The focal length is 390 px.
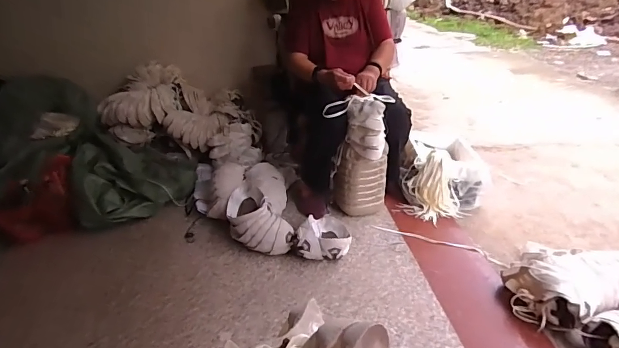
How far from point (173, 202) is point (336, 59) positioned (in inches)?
35.90

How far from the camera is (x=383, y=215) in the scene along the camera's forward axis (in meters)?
1.58

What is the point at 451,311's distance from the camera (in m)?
1.16

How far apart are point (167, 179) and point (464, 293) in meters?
1.20

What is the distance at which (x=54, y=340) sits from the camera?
1.06m

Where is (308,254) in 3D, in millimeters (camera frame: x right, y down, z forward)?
(-6, 269, 1308)

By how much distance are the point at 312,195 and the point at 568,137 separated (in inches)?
66.72

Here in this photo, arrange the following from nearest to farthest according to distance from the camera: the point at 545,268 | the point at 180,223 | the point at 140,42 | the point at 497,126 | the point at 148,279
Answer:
the point at 545,268 → the point at 148,279 → the point at 180,223 → the point at 140,42 → the point at 497,126

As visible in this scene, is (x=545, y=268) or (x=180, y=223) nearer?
(x=545, y=268)

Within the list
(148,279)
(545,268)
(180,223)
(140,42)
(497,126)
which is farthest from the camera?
(497,126)

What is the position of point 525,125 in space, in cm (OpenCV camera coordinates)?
(131.9, -29.5, 259.8)

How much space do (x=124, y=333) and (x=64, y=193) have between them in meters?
0.62

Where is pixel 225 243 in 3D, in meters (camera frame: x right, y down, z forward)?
(-0.316, 0.257, 1.425)

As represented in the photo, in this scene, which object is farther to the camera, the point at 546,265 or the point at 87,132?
the point at 87,132

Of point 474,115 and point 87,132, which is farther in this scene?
point 474,115

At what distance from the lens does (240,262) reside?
4.353ft

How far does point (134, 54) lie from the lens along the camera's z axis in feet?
6.30

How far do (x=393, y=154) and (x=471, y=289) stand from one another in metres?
0.54

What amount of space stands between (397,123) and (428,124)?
3.778ft

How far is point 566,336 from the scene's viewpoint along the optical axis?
106.4 centimetres

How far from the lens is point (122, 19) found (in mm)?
1880

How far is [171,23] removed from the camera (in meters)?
2.04

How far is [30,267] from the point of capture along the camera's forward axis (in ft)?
4.06
